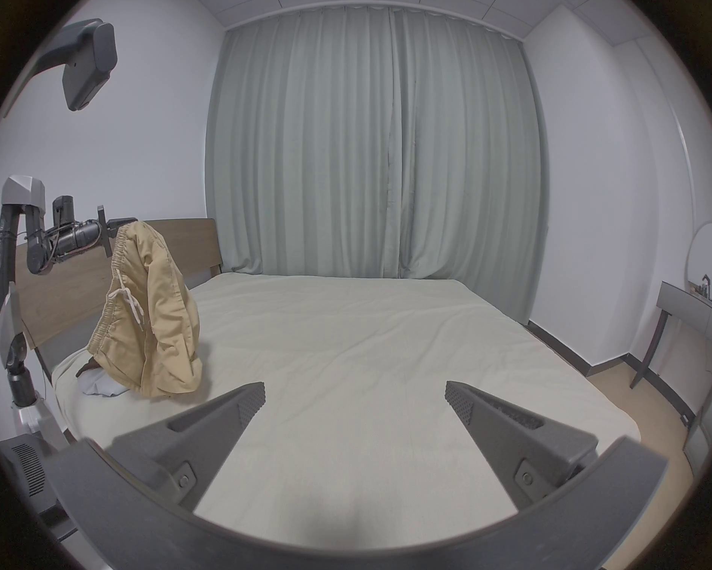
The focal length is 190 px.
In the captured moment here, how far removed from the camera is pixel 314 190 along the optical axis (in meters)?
1.313

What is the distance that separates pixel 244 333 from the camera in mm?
657

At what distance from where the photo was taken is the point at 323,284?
1.285 meters

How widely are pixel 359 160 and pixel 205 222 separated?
1.275m

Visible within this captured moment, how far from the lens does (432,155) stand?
3.840 feet

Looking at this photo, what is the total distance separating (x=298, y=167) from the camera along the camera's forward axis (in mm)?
1271

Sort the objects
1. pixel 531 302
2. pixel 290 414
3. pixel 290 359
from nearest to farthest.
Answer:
pixel 290 414 < pixel 290 359 < pixel 531 302

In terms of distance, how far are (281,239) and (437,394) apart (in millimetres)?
1435

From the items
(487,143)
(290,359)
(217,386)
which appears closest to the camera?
(217,386)

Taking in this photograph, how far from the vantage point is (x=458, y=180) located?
1.194 meters

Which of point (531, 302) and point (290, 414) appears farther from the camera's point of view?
point (531, 302)

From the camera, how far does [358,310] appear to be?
2.948ft

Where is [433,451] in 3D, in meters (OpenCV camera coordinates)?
(0.143, 0.305, 0.277)

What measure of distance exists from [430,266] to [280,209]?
1.221 metres

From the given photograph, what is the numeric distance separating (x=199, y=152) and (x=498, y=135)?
7.781ft

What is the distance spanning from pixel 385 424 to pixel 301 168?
5.078ft

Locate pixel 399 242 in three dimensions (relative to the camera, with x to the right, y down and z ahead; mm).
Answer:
(316, -302, 1373)

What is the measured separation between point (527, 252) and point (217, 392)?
2043 millimetres

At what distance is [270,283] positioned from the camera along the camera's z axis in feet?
4.140

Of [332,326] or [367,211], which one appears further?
[367,211]

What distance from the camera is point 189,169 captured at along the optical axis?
3.532ft

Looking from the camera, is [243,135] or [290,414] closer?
[290,414]

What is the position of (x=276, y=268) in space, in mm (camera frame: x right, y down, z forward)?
(-656, -135, 1536)
